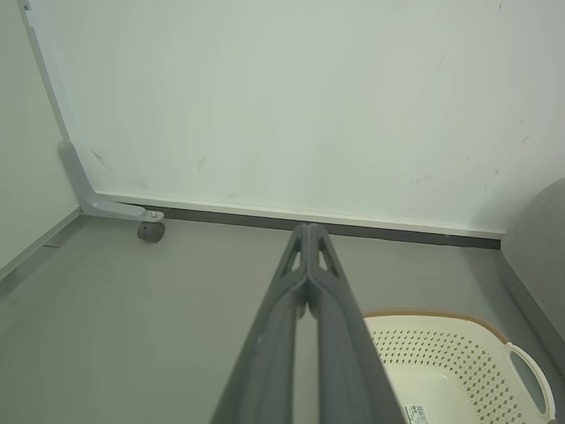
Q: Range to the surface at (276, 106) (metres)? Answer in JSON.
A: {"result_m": 0.660}
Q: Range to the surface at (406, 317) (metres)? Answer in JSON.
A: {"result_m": 0.484}
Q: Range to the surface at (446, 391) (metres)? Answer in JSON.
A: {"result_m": 0.498}
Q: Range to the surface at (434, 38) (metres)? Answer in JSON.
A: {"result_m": 0.551}
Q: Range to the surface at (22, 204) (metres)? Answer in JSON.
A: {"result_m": 0.619}
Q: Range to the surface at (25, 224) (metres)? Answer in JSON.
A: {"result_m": 0.631}
